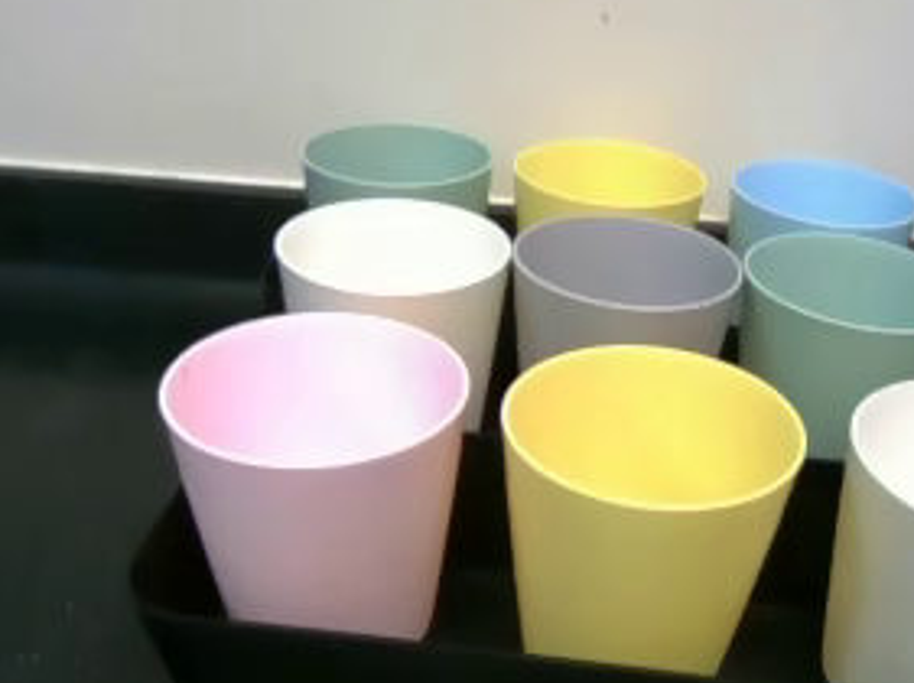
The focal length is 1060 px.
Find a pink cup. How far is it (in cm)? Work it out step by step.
Location: (317, 395)
Endpoints: (286, 622), (324, 312)
Size in the image = sqrt((324 - 286)**2 + (622 - 312)**2) = 312 px
Actual size ~ 8.5 cm
Distance from the camera = focal length * actual size / size in the image = 1060 * 8.5 / 312 = 28.9 cm
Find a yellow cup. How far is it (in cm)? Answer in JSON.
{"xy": [655, 437], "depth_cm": 29.9}
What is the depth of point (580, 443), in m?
0.299
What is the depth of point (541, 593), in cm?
26.7
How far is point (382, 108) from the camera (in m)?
0.462
